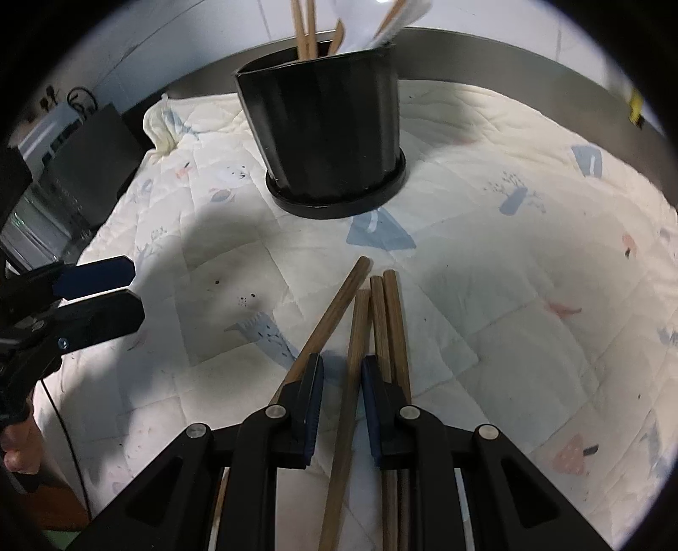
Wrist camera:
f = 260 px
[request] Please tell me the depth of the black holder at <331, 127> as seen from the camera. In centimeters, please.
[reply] 11.9 cm
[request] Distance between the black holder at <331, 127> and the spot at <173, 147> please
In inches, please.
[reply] 14.1 in
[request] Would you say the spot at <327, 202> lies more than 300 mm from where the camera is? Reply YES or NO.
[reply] NO
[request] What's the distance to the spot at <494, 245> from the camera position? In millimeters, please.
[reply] 147 mm
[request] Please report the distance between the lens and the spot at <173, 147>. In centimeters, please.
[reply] 30.9 cm
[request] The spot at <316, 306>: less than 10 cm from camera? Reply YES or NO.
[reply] NO
